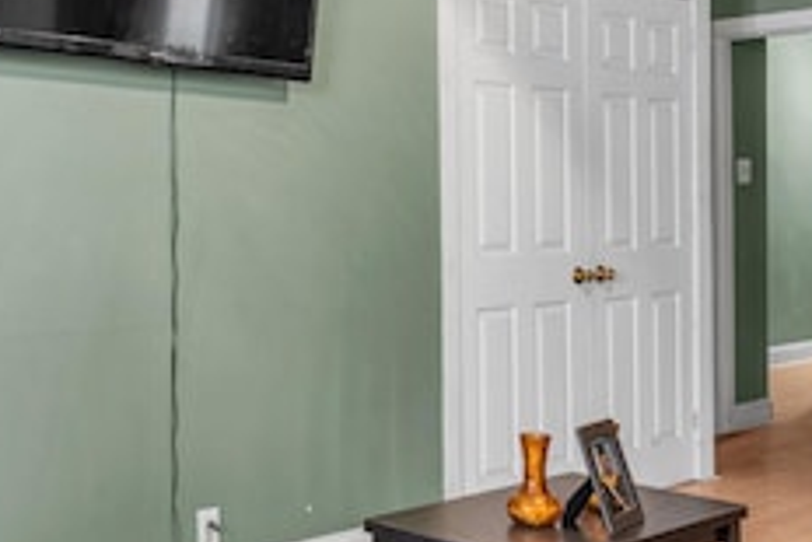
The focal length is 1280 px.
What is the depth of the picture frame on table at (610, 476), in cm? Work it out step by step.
Endpoints: (592, 421), (625, 532)
True size ≈ 26.3 cm
Size in pixels = sqrt((625 - 592)^2 + (532 - 421)^2) = 116 px
Distance = focal length * true size / size in pixels = 1280 * 26.3 / 116 = 290.2 cm
